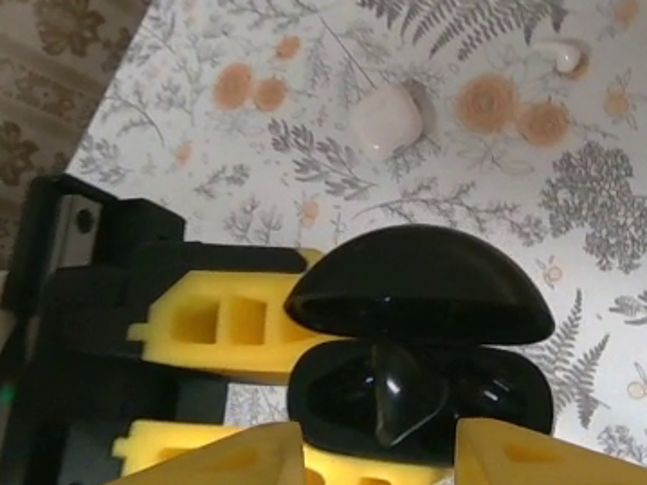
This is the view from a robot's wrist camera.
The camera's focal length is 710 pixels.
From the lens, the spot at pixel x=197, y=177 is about 22 inches away.
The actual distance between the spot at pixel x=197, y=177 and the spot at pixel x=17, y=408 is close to 16 inches.
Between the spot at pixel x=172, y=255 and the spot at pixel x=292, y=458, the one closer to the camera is the spot at pixel x=292, y=458.
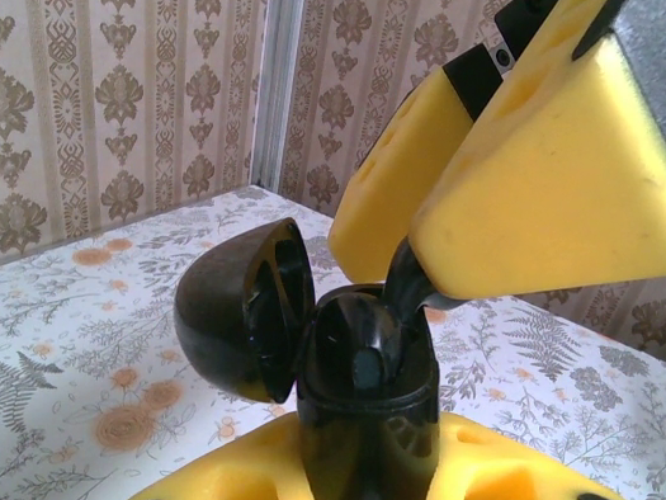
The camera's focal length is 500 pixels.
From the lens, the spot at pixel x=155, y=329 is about 20 inches away.
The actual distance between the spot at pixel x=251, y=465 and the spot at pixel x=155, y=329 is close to 18 inches.
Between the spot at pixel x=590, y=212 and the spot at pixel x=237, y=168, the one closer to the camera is the spot at pixel x=590, y=212.
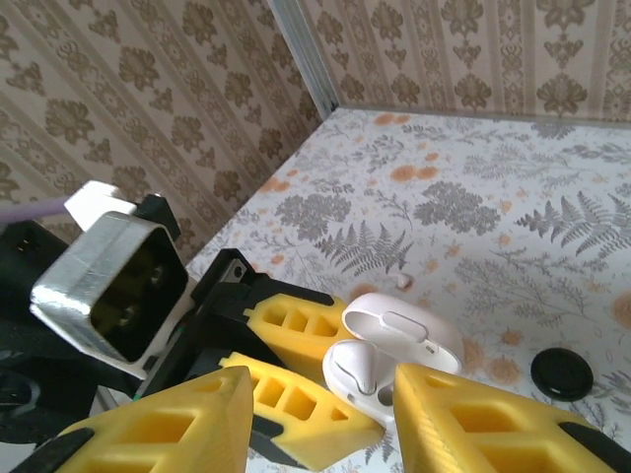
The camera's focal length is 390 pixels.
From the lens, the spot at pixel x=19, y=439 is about 9 inches away.
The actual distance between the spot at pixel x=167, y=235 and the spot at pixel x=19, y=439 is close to 8 inches.
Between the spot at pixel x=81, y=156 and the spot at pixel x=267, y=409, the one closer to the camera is the spot at pixel x=267, y=409.
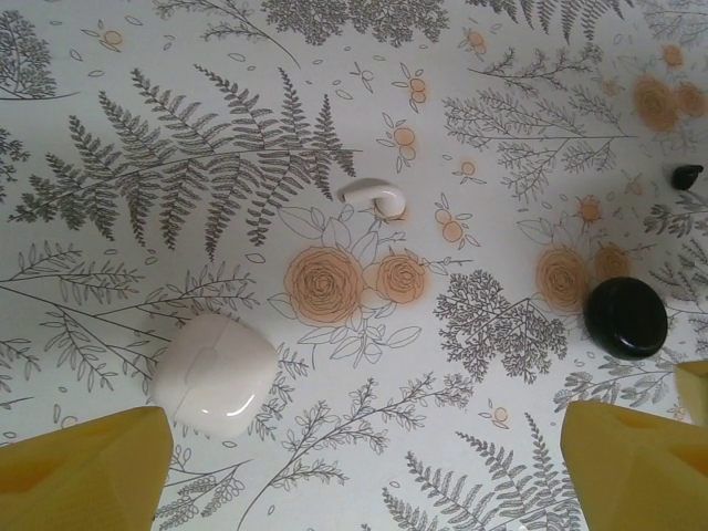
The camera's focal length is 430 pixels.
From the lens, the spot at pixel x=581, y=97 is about 12 inches away.
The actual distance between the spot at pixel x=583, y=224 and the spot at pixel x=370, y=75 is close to 6 inches.
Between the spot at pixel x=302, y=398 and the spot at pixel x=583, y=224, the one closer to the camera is the spot at pixel x=302, y=398.
